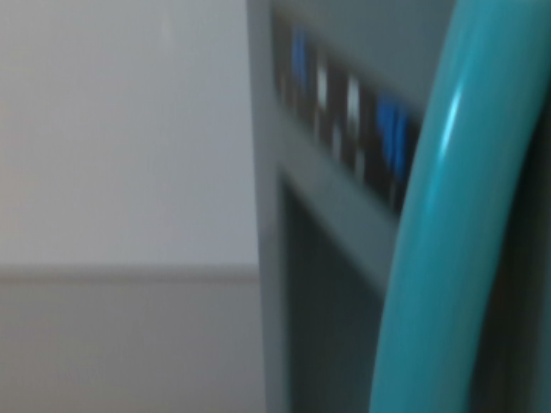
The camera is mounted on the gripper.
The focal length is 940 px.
Query: Is it the spot at pixel (127, 362) or the spot at pixel (389, 333) that's closer to the camera? Use a full sentence.
Result: Of the spot at pixel (127, 362) and the spot at pixel (389, 333), the shallower in depth is the spot at pixel (389, 333).
Query: Is it the spot at pixel (195, 104) or the spot at pixel (85, 407) that's closer to the camera? Use a full sentence.
Result: Of the spot at pixel (195, 104) and the spot at pixel (85, 407), the shallower in depth is the spot at pixel (195, 104).
Query: Is it the spot at pixel (442, 70) or the spot at pixel (192, 376) that's closer to the camera? Use a full sentence.
Result: Of the spot at pixel (442, 70) and the spot at pixel (192, 376), the shallower in depth is the spot at pixel (442, 70).
Query: How far away does the spot at pixel (45, 248) sit from the point where this was shot? Use a full sentence.
Result: In camera coordinates, the spot at pixel (45, 248) has a depth of 58.1 cm.
Query: Distance between the spot at pixel (389, 333) and the spot at pixel (45, 248) please
Use a full sentence.
Result: The distance of the spot at pixel (389, 333) from the spot at pixel (45, 248) is about 43.2 cm.
Query: Estimate how far the spot at pixel (85, 407) lies from the spot at pixel (127, 362) in the physical scene. Use a full sentence.
Result: From the spot at pixel (127, 362) to the spot at pixel (85, 407) it is 4.8 cm.
